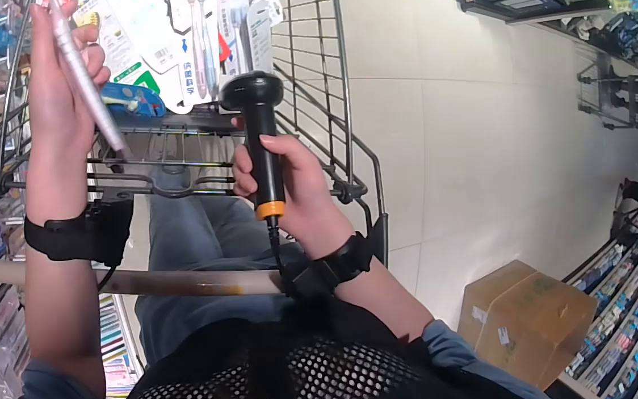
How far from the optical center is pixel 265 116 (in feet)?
1.06

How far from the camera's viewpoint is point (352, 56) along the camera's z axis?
1.46 m

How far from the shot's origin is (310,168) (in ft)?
1.06

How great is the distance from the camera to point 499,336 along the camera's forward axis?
1.68 metres

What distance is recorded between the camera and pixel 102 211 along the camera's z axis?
246 millimetres

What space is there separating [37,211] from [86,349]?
0.489 ft

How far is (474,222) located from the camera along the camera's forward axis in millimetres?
1818

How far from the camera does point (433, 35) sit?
1471 mm

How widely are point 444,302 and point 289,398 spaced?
1.96m

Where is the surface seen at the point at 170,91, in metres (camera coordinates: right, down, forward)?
(-0.239, -0.177, 0.512)

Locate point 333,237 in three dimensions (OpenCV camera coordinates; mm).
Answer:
(15, 38, 346)

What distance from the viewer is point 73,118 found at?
0.669 ft

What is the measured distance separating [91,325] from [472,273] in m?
2.06

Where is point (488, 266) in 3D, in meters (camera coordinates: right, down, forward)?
(1.079, 0.423, 1.979)

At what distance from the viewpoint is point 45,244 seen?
20.9cm

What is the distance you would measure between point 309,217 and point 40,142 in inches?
9.68

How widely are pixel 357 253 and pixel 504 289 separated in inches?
81.16
